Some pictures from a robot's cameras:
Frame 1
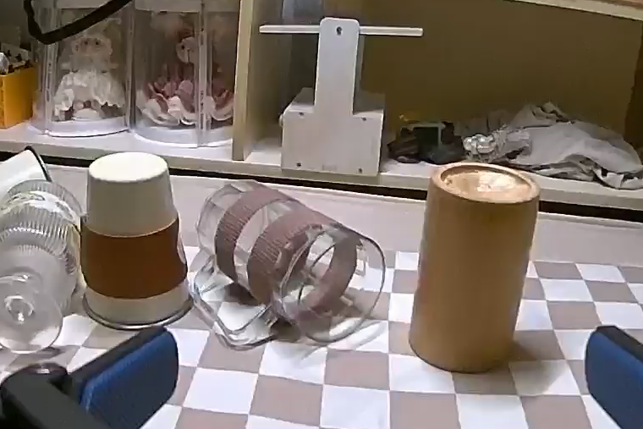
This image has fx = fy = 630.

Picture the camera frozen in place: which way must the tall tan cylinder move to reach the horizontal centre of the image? left
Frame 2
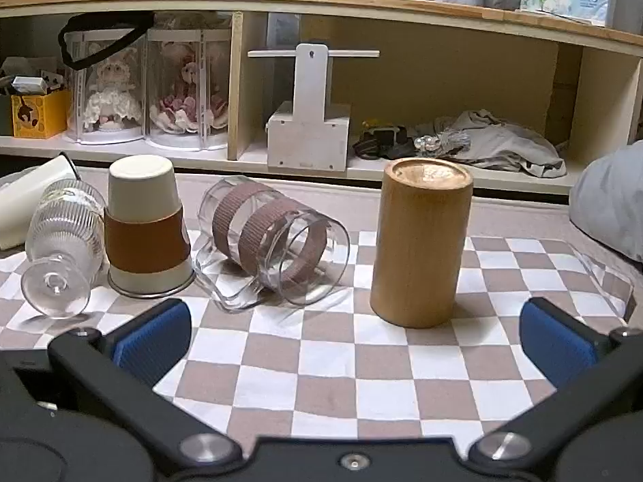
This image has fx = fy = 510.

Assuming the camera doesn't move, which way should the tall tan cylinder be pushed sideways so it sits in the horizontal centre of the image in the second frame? left
